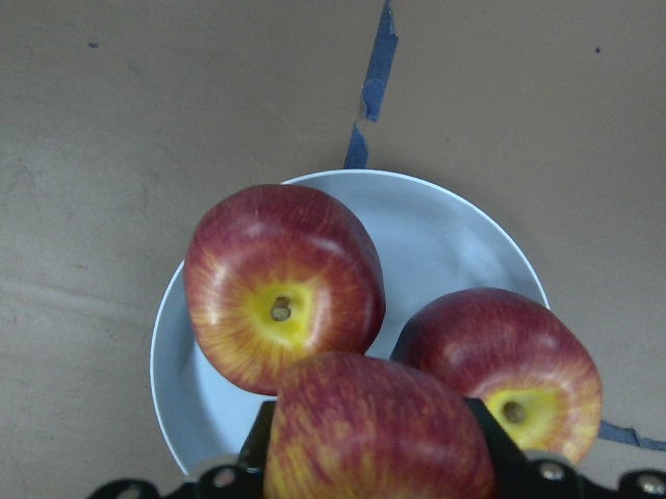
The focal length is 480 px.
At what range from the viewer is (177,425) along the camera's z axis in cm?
22.1

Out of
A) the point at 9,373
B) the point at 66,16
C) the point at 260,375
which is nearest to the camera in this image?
the point at 260,375

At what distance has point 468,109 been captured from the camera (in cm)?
21.8

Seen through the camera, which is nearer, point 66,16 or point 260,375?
point 260,375

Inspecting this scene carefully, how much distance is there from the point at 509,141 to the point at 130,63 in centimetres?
17.4

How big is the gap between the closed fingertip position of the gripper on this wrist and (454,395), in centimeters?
3.8

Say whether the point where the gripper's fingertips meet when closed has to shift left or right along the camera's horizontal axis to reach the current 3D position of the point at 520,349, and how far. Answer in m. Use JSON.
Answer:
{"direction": "right", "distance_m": 0.052}

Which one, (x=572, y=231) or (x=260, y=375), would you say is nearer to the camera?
(x=260, y=375)

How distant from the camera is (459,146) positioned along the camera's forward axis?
220 mm

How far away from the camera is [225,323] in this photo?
0.519ft

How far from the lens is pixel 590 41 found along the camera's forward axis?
0.21 metres

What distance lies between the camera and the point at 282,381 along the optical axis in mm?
142

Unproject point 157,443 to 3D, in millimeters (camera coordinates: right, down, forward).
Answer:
(-88, 96, 240)

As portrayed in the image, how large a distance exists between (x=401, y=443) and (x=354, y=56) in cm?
16.6

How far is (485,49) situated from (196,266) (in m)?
0.16

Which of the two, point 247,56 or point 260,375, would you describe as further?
point 247,56

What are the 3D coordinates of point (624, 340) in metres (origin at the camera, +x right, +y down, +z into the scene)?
(0.142, 0.044, 0.235)

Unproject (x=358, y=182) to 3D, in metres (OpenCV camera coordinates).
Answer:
(0.010, -0.029, 0.205)

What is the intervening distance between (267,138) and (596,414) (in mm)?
170

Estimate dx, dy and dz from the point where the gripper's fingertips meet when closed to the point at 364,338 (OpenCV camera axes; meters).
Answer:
(-0.002, -0.028, 0.006)

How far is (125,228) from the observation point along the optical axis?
0.22 m

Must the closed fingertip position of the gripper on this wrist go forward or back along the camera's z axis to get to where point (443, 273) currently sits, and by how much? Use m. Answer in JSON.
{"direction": "forward", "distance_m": 0.065}

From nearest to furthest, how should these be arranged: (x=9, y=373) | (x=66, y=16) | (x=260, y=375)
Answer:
(x=260, y=375), (x=66, y=16), (x=9, y=373)

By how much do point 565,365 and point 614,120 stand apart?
0.12m

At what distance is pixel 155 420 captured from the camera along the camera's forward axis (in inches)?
9.38

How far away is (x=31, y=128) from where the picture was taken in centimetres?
21.7

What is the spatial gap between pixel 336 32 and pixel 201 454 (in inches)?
7.98
